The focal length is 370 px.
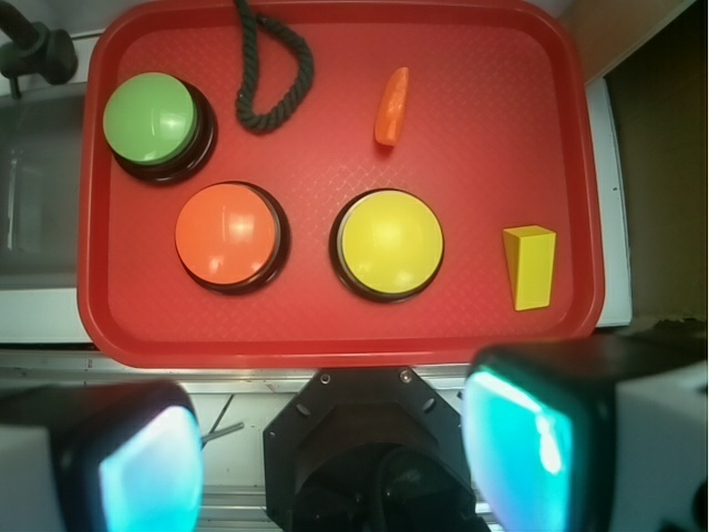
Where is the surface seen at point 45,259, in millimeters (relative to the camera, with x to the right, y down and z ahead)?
(-252, -10, 300)

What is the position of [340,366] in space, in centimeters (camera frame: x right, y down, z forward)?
(0.3, 7.3, 28.2)

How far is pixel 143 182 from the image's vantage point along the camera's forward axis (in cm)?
29.9

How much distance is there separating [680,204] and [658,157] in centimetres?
4.4

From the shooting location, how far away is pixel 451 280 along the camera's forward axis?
0.30 m

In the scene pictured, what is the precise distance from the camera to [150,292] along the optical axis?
294mm

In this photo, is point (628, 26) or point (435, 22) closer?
point (628, 26)

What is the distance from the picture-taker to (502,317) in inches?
11.78

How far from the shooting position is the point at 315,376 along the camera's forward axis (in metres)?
0.28

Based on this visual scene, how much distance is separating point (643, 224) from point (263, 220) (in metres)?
0.32

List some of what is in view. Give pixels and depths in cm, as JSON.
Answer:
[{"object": "tray", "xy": [332, 333], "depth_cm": 29.5}]

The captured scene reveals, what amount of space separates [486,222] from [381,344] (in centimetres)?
13.4

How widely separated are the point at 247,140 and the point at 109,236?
141 millimetres

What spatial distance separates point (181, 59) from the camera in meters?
0.31

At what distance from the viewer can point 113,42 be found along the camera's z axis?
0.30m

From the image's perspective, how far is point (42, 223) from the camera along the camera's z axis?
30.2 centimetres
